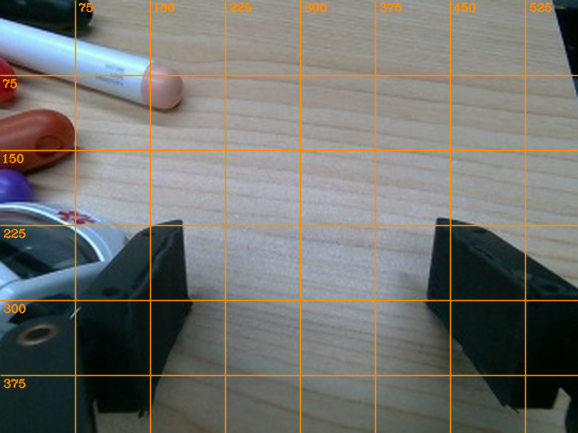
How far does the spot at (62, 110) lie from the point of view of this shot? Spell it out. fourteen centimetres
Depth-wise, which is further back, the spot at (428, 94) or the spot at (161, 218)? the spot at (428, 94)
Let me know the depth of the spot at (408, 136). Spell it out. fourteen centimetres
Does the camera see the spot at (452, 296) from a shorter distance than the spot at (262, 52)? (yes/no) yes
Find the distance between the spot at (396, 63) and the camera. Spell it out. sixteen centimetres
